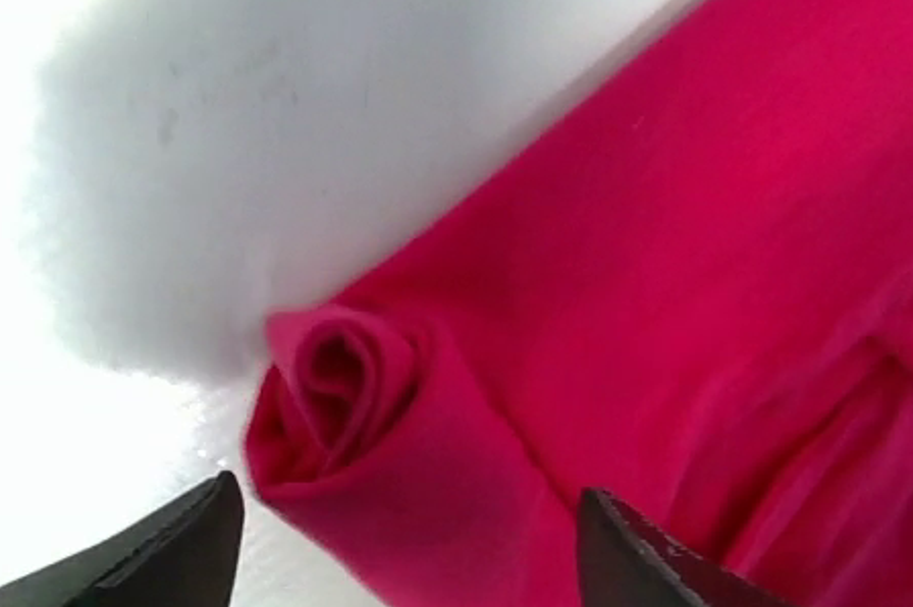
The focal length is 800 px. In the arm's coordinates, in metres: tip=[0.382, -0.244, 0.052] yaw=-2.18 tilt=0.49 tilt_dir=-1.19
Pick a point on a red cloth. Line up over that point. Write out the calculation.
Red cloth: at (771, 300)
Where the gripper would land: (391, 464)
Offset right in the image ≈ 0.096 m
Offset up in the image ≈ 0.020 m
Image right, in the arm's axes = (cos(yaw), sin(yaw)) = (cos(-2.18), sin(-2.18)) = (-0.572, -0.820)
Image up, in the arm's axes = (-sin(yaw), cos(yaw)) = (0.820, -0.572)
Move = offset right · image right + offset up · image up = 0.096 · (-0.572, -0.820) + 0.020 · (0.820, -0.572) = (-0.039, -0.090) m
Target = tip + move = (0.382, -0.244) + (-0.039, -0.090) = (0.343, -0.334) m
Length of the move = √((-0.039)² + (-0.090)²) = 0.098 m
Lined up to begin with (within 0.02 m)? 0.098 ≥ 0.02, so no
